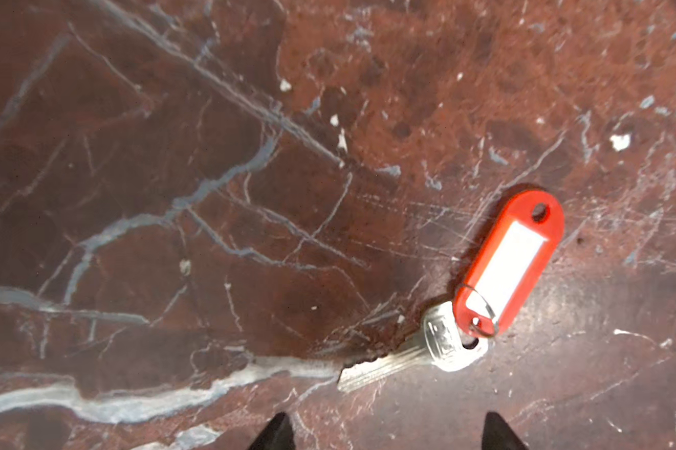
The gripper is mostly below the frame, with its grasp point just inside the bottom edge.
vertical error from the gripper's centerline to the red-orange tag at <514, 261>, wrist view (inches) = 1.3 up
the red-orange tag at <514, 261> L-R distance from jaws (inches) = 1.6 to the right
the red-orange tag at <514, 261> offset from fingertips along pointing direction (inches) = 1.3
